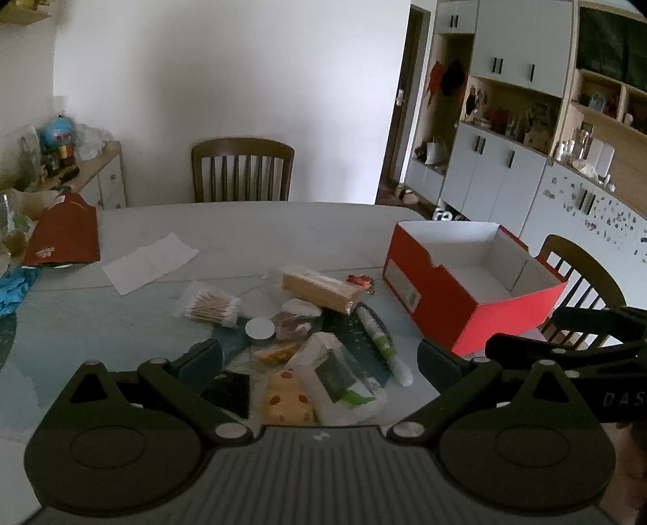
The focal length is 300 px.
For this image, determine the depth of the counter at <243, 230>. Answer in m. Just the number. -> 0.606
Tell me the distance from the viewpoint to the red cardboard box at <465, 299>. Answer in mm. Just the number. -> 342
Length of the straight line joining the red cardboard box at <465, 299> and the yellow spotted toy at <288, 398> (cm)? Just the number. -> 23.8
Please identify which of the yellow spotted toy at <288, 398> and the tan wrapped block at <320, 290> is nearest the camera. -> yellow spotted toy
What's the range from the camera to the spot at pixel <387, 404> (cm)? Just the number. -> 32.5
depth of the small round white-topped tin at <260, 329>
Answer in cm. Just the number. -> 38.1
